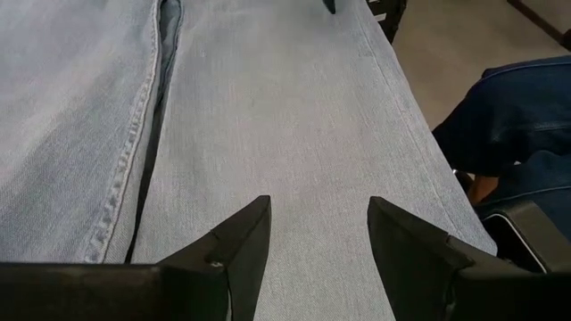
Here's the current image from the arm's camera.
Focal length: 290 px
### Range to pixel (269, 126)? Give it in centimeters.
23.7 cm

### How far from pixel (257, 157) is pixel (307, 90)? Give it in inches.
3.0 in

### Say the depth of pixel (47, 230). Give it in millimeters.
191 mm

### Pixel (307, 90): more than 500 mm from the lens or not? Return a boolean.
false

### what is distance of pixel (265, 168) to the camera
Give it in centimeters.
22.0 cm

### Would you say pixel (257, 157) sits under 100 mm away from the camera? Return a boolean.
false

